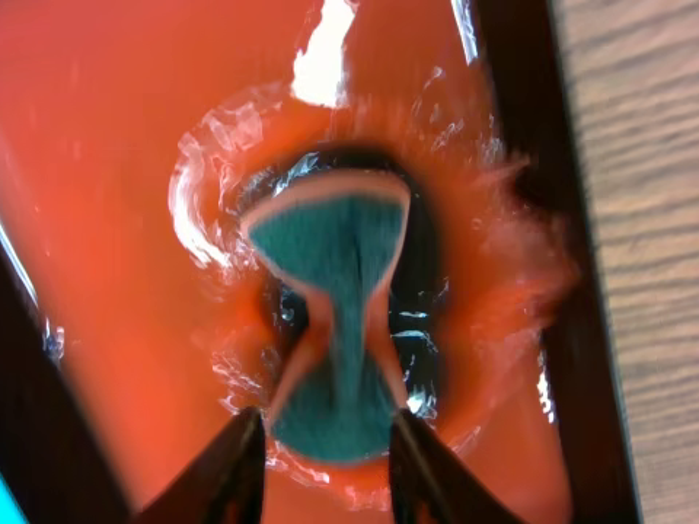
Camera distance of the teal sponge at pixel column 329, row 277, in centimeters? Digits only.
12.5

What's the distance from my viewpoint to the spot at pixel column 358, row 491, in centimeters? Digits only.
18.9

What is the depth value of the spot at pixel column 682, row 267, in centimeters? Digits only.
17.1

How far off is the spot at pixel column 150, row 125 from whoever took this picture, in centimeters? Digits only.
15.0

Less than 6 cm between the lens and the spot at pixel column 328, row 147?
No.

